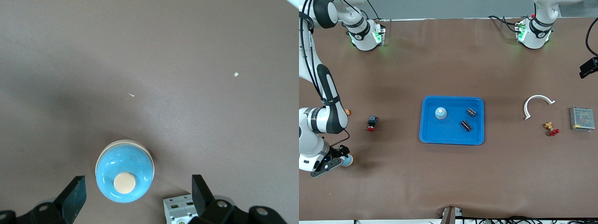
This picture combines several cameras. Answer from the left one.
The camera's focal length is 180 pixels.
The hand-frame displacement from the fingertips to the white block seen at <180, 207> is 4 cm to the right, 4 cm down and 2 cm forward.
To line up with the blue bell seen at <124, 170>, the gripper must shift left.
The distance between the camera and the blue bell seen at <124, 170> comes out to 17 cm.
